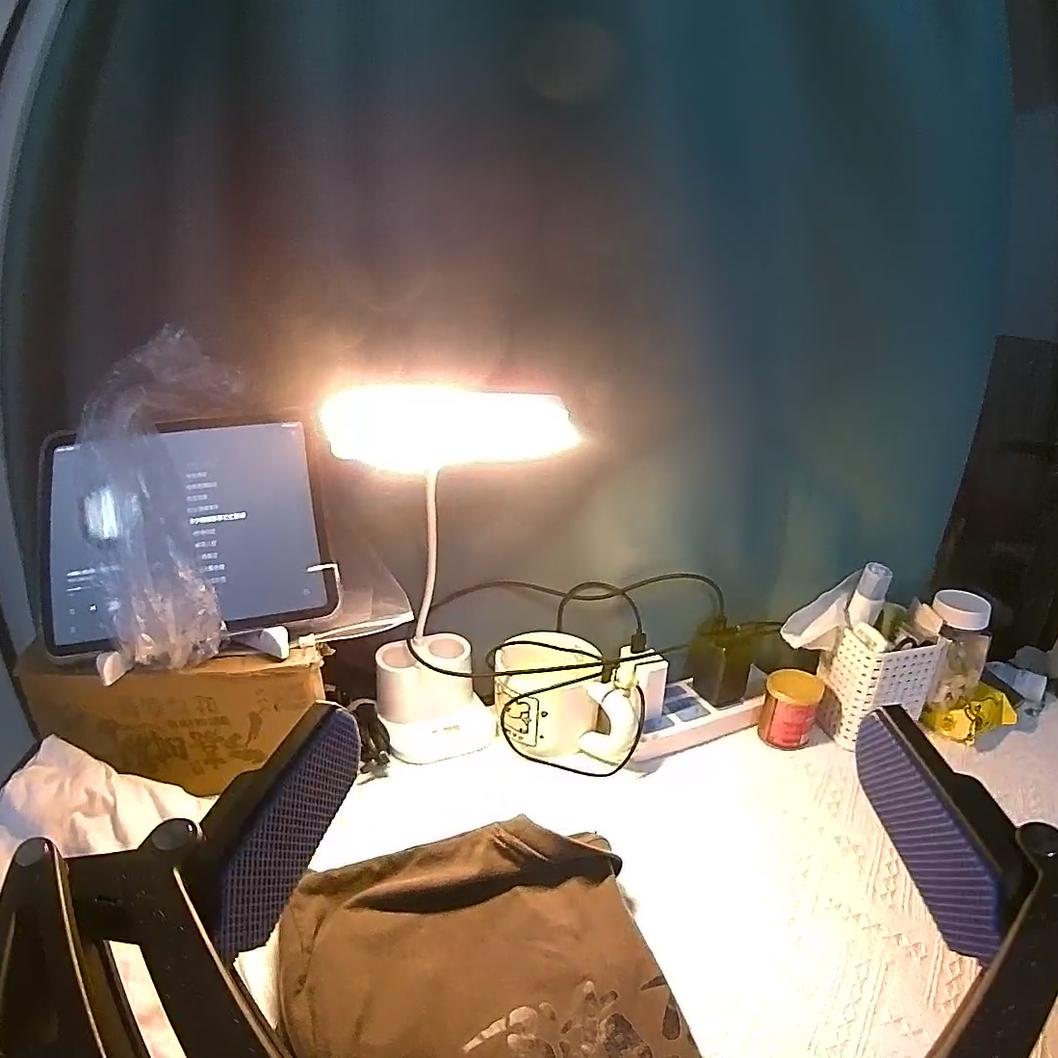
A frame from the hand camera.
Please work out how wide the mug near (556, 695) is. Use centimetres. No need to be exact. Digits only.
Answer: 12
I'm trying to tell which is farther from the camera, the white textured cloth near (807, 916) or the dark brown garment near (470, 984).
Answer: white textured cloth
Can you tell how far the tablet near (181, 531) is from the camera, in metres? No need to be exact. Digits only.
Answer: 0.35
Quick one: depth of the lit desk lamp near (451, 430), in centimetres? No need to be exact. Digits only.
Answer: 38
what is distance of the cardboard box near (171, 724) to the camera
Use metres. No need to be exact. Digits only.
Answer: 0.34
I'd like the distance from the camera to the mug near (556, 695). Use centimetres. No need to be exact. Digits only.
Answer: 49
